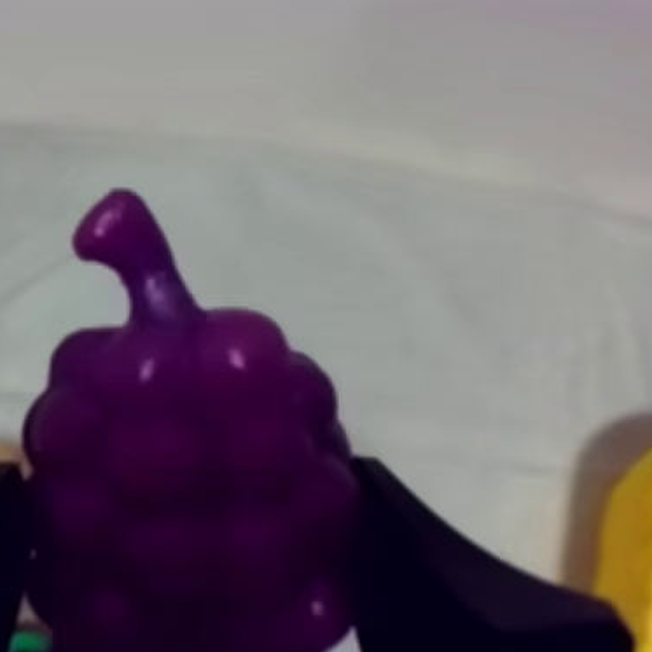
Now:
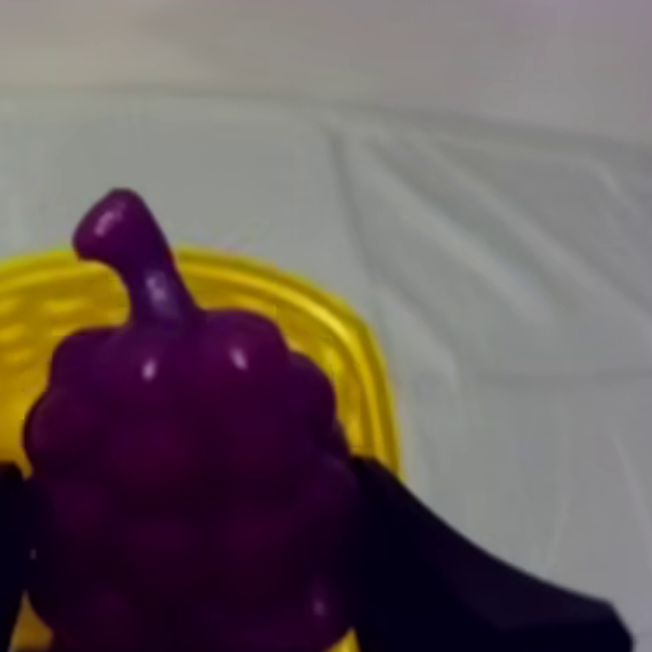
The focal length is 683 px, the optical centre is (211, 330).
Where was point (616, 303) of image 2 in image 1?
out of view
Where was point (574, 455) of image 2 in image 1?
out of view
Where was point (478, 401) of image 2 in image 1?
out of view
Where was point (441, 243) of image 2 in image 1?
out of view
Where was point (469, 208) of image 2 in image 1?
out of view
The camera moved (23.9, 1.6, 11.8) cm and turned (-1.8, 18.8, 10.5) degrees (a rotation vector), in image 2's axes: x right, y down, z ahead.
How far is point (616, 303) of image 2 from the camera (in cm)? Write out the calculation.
Same point in image 1: out of view, so can't triangulate
Estimated depth ≈ 42.1 cm
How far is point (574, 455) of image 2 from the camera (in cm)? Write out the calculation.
Same point in image 1: out of view, so can't triangulate
Estimated depth ≈ 36.4 cm
